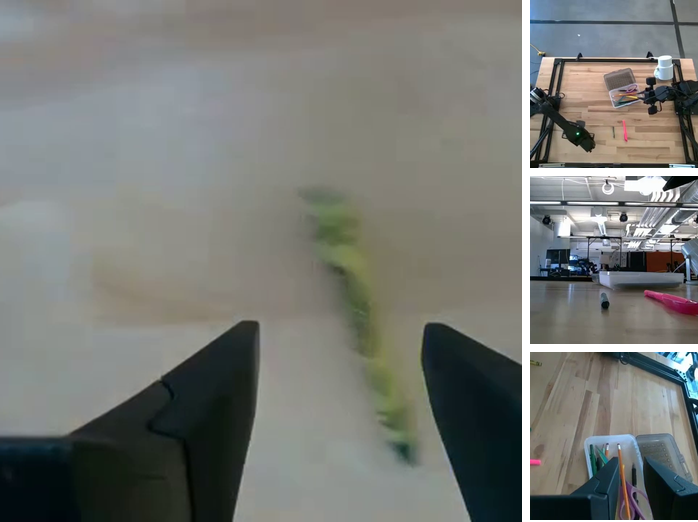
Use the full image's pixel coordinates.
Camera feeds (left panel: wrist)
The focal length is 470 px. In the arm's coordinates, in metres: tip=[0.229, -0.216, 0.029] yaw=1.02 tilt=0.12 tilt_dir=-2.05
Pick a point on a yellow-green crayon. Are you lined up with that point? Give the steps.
Yellow-green crayon: at (355, 313)
Going straight down, the gripper lands at: (352, 289)
Gap right in the image ≈ 0.001 m
Gap up in the image ≈ -0.008 m
Image right, in the arm's axes = (cos(yaw), sin(yaw)) = (cos(1.02), sin(1.02)) = (0.523, 0.852)
Image up, in the arm's axes = (-sin(yaw), cos(yaw)) = (-0.852, 0.523)
Move = gap right * image right + gap up * image up = 0.001 * (0.523, 0.852) + (-0.008) * (-0.852, 0.523) = (0.007, -0.003) m
Target = tip + move = (0.229, -0.216) + (0.007, -0.003) = (0.236, -0.219) m
Length of the move = sqrt(0.007^2 + (-0.003)^2) = 0.008 m
Lined up (within 0.02 m)? 0.008 < 0.02, so yes
